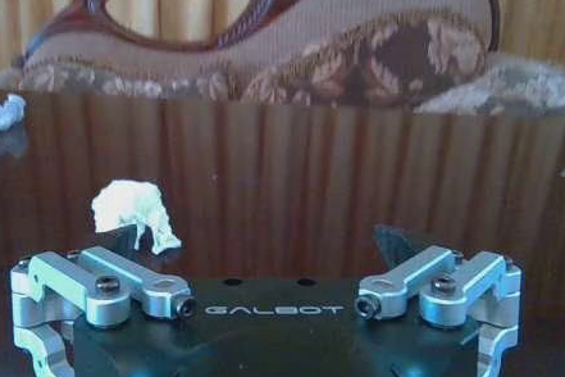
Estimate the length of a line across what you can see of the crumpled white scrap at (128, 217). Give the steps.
Physical size ≈ 4.4 cm
Opposite edges: (94, 217), (169, 217)
Size in pixels = 169 − 94 = 75 px
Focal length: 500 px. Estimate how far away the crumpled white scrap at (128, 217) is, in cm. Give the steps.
Depth = focal length × physical size ÷ size in pixels = 500 × 4.4 ÷ 75 = 29.3 cm
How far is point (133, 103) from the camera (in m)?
0.56
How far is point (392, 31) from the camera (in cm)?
144.6
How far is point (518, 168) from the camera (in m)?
0.41
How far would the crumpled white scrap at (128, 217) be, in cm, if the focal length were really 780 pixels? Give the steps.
Depth = focal length × physical size ÷ size in pixels = 780 × 4.4 ÷ 75 = 45.8 cm
